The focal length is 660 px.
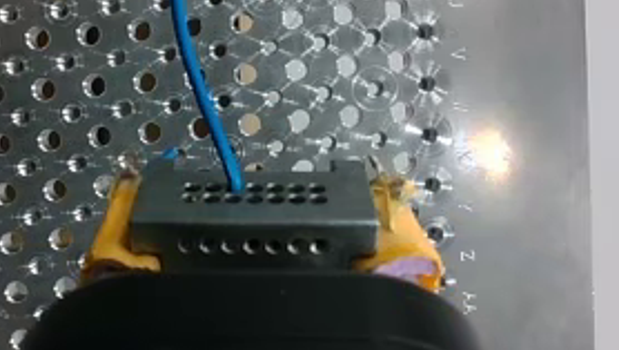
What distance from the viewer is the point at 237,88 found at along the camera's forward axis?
0.263m

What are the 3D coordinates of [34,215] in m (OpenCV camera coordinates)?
(-0.111, 0.016, 0.263)

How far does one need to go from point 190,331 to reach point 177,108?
0.194 metres

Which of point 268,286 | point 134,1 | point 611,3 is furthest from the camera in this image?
point 611,3

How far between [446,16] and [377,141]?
0.055 metres

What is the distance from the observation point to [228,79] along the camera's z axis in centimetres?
26.2

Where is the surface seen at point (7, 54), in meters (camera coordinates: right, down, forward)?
(-0.119, -0.047, 0.254)

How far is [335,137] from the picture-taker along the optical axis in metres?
0.268

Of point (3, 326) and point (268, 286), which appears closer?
point (268, 286)

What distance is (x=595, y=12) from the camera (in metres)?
0.277

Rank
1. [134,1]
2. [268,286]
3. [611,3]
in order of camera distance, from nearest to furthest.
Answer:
[268,286] → [134,1] → [611,3]

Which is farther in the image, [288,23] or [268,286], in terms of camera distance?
[288,23]

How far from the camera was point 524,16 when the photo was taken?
10.54 inches

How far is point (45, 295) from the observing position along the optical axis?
267mm

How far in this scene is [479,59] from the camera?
0.881 ft

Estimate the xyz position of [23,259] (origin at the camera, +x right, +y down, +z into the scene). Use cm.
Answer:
(-11.6, 3.5, 26.4)

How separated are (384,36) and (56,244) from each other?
6.14 inches

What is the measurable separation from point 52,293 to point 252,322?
8.42 inches

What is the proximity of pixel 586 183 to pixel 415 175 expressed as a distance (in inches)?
2.65

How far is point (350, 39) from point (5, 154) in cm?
14.5

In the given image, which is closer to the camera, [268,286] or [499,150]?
[268,286]

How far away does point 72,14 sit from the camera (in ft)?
0.834

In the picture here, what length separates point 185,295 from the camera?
3.26 inches
